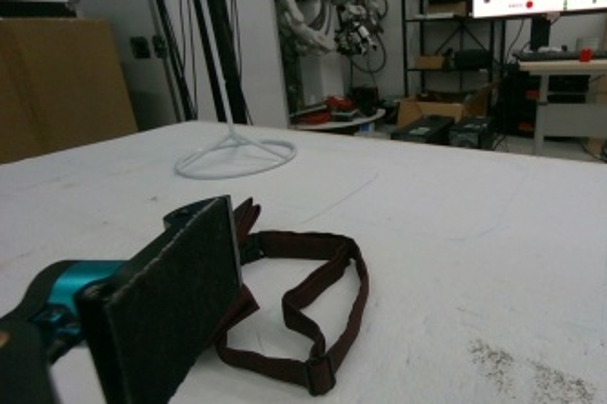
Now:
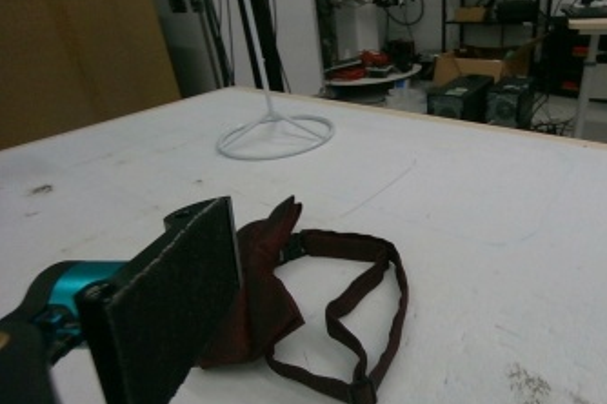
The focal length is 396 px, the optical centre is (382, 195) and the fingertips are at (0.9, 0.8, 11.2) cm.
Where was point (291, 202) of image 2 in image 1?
[249, 204]
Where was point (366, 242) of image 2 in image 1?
[325, 240]
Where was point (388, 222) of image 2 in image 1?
[349, 226]
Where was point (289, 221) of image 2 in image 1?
[247, 221]
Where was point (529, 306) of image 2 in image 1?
[490, 290]
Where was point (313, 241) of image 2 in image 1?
[271, 242]
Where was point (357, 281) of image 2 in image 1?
[316, 272]
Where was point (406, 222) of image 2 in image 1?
[367, 225]
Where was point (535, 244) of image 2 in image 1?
[494, 238]
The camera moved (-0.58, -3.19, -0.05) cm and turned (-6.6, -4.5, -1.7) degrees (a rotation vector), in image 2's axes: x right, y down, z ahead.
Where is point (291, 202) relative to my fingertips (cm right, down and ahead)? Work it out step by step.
In image 1: (249, 204)
Lens distortion: small
Corrected for the turn = (249, 204) rotated by (6.6, 4.5, 1.7) degrees = (283, 155)
Disparity in y = 155 - 202 = -47 px
Pixels from centre = 155 - 195 = -40 px
Depth = (focal length * move down - pixels from centre * move ahead) / disparity = (396 * (-3.19) - (-40) * (-0.05)) / (-47) = (-1263.24 - 2) / (-47) = -1265.24 / (-47) = 26.9 cm
Right of the camera = (x - centre x) * depth / focal length = (291 - 382) * 26.9 / 396 = -6.2 cm
Down from the camera = (y - centre y) * depth / focal length = (202 - 195) * 26.9 / 396 = 0.5 cm
From the fingertips = (right, down, depth) - fingertips = (-6.2, 0.5, 26.9) - (0.9, 0.8, 11.2) = (-7.1, -0.3, 15.7) cm
If I closed now, would that point be between the fingertips? no
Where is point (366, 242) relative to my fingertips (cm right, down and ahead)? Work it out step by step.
In image 1: (325, 240)
Lens distortion: small
Corrected for the turn = (325, 240) rotated by (6.6, 4.5, 1.7) degrees = (356, 193)
Disparity in y = 193 - 242 = -49 px
Pixels from centre = 193 - 195 = -2 px
Depth = (focal length * move down - pixels from centre * move ahead) / disparity = (396 * (-3.19) - (-2) * (-0.05)) / (-49) = (-1263.24 - 0.1) / (-49) = -1263.34 / (-49) = 25.8 cm
Right of the camera = (x - centre x) * depth / focal length = (366 - 382) * 25.8 / 396 = -1.0 cm
Down from the camera = (y - centre y) * depth / focal length = (242 - 195) * 25.8 / 396 = 3.1 cm
From the fingertips = (right, down, depth) - fingertips = (-1.0, 3.1, 25.8) - (0.9, 0.8, 11.2) = (-1.9, 2.3, 14.6) cm
If I closed now, would that point be between the fingertips? no
